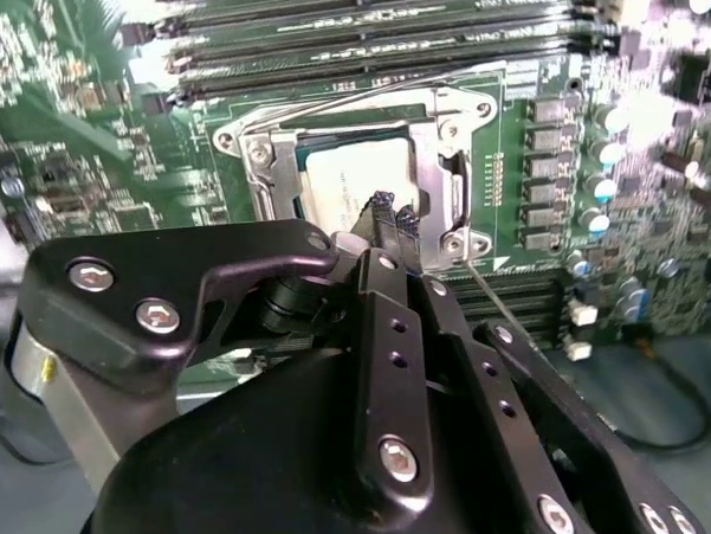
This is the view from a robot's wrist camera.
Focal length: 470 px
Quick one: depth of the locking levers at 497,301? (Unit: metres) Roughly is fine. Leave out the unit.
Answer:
0.21
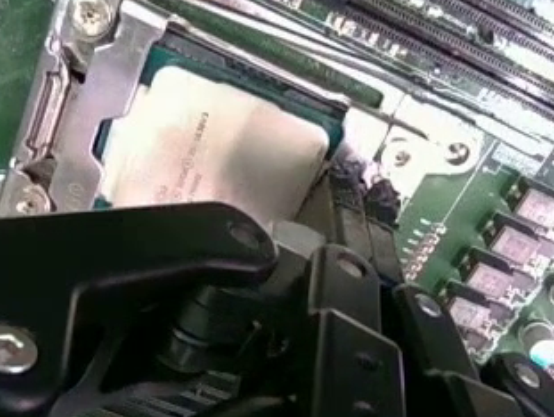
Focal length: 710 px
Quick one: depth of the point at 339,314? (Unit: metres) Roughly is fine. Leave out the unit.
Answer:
0.10
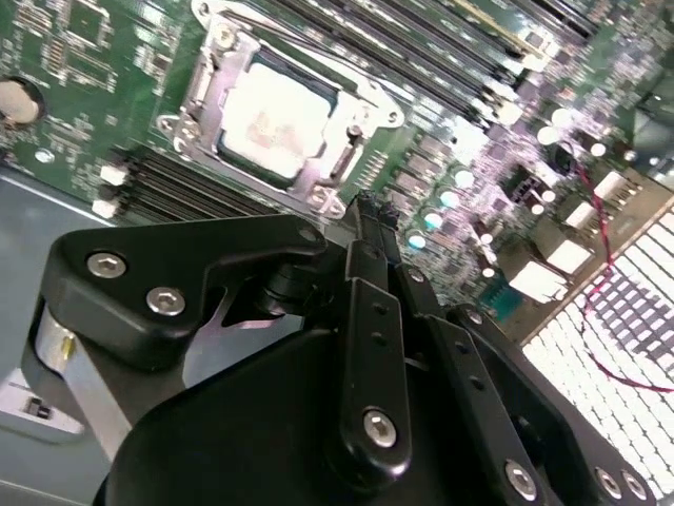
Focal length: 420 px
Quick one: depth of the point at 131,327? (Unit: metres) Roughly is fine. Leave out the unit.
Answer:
0.07
